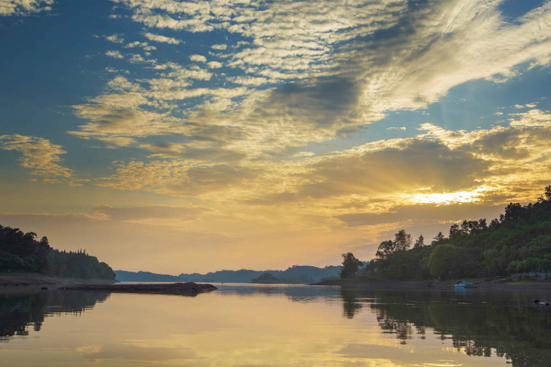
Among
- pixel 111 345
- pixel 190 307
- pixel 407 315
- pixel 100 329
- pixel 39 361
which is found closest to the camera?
pixel 39 361

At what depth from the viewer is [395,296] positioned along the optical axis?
74844 millimetres

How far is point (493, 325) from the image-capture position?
84.3ft

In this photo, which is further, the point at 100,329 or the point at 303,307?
the point at 303,307

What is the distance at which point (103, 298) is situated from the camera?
198 feet

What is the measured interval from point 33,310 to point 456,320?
32.1 meters

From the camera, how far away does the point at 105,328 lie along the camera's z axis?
25.2m

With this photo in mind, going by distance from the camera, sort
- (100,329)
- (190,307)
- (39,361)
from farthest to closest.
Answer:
1. (190,307)
2. (100,329)
3. (39,361)

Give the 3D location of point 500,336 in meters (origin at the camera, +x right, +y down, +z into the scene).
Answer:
(11.29, 7.70, 20.90)

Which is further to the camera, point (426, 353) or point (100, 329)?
point (100, 329)

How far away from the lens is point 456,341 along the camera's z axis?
1957cm

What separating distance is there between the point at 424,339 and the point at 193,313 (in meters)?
21.3

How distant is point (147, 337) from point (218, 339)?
11.3ft

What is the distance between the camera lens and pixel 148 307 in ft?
144

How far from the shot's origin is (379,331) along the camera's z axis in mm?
23886

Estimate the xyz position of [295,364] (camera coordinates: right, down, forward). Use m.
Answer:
(0.73, 6.31, 15.19)

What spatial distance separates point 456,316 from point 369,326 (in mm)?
9802

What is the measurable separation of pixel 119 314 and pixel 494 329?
2681cm

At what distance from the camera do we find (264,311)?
39695 millimetres

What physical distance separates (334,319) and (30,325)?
19012 millimetres

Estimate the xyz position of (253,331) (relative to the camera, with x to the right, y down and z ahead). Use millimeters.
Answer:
(-1140, 8342, 24713)

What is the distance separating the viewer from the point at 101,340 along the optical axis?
20340 millimetres

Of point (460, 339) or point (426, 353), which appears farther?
point (460, 339)
